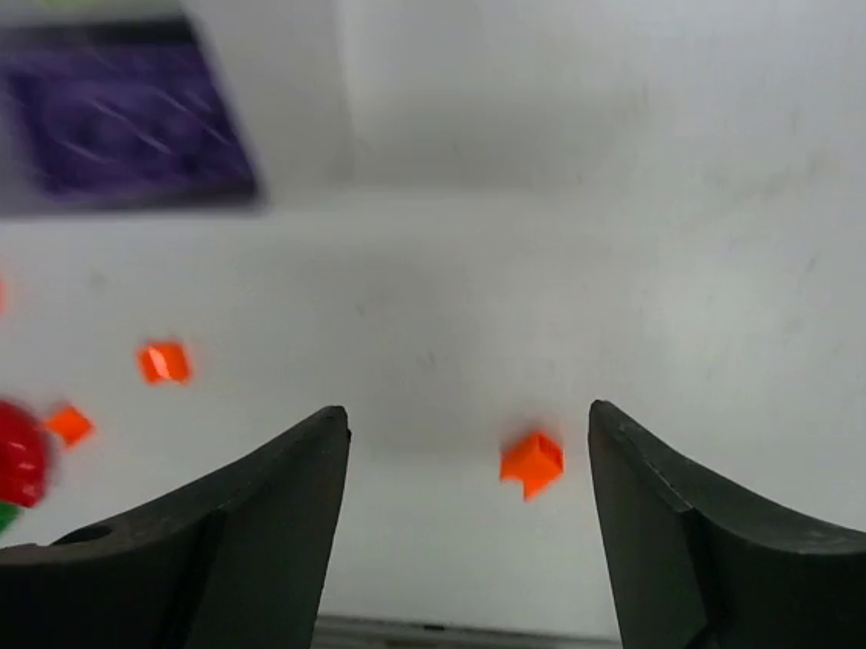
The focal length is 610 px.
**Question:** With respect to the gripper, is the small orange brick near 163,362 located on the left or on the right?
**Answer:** Left.

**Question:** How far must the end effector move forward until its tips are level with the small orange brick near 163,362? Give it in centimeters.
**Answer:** 7.4 centimeters.

